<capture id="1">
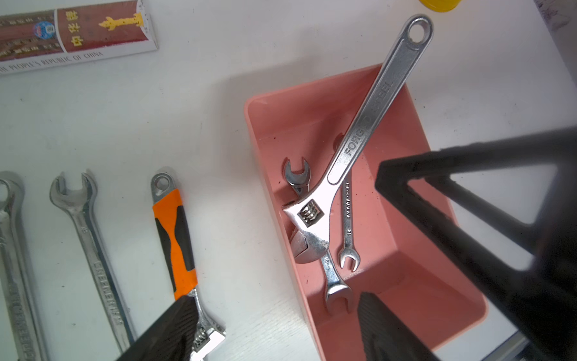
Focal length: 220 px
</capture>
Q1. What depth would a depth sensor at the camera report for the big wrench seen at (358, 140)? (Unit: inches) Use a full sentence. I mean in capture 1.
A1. The range from the camera to the big wrench seen at (358, 140) is 8.0 inches.

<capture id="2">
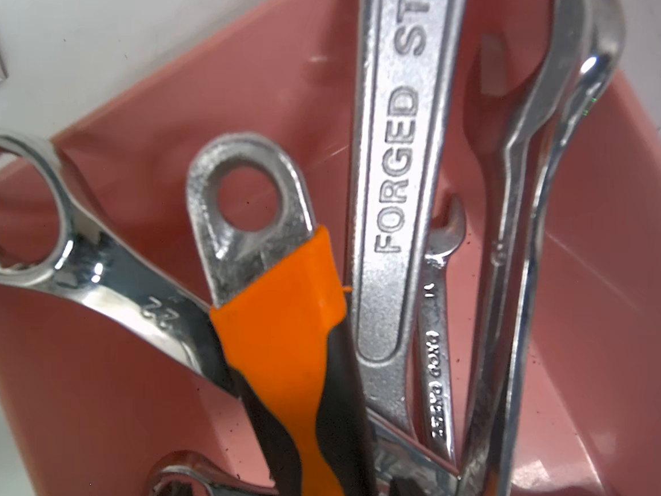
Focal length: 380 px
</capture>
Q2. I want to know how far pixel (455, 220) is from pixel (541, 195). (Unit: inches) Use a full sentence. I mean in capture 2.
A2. The estimated distance from pixel (541, 195) to pixel (455, 220) is 2.7 inches.

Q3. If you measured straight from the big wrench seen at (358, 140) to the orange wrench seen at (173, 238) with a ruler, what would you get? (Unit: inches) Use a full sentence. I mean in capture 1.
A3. The 3D distance between the big wrench seen at (358, 140) and the orange wrench seen at (173, 238) comes to 7.8 inches.

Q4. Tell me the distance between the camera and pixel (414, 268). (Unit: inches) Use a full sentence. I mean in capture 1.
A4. The scene depth at pixel (414, 268) is 10.4 inches.

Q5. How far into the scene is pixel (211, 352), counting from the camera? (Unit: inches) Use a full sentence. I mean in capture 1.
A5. The depth of pixel (211, 352) is 8.6 inches.

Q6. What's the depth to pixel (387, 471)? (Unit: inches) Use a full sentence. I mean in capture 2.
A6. The range from the camera to pixel (387, 471) is 4.0 inches.

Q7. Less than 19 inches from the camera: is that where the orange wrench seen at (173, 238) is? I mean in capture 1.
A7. yes

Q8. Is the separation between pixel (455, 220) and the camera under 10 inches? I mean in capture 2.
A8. yes

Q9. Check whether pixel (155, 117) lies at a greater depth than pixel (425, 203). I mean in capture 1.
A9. yes

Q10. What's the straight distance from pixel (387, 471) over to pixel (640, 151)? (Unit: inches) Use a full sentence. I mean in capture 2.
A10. The distance separating pixel (387, 471) and pixel (640, 151) is roughly 3.7 inches.

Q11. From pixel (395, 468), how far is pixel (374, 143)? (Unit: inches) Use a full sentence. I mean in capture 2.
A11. The actual distance between pixel (395, 468) and pixel (374, 143) is close to 3.2 inches.

